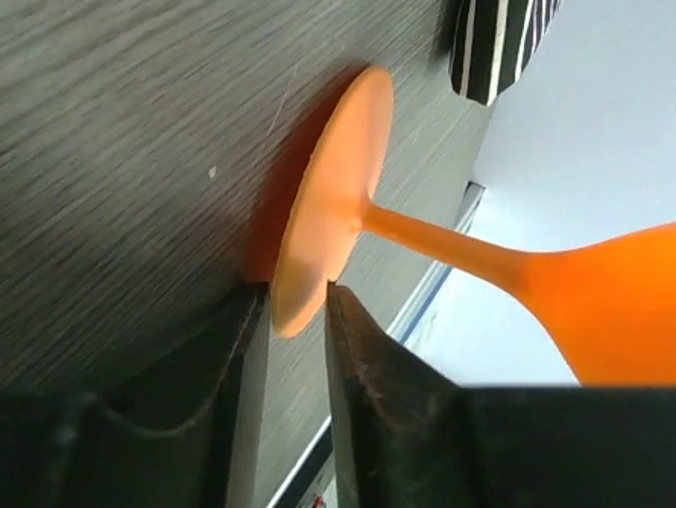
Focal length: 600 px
camera-nearest of the spot at [606, 371] and the spot at [494, 306]:
spot at [606, 371]
dist the spot at [661, 120] to the spot at [199, 346] (inches):
15
depth reading for the spot at [661, 120] (inches):
15
direct distance the spot at [406, 329]–the spot at [63, 254] (inches):
15
dist the spot at [606, 371] to the spot at [494, 306] (inches):
18
more distant of the spot at [406, 329] / the spot at [63, 254]:
spot at [406, 329]
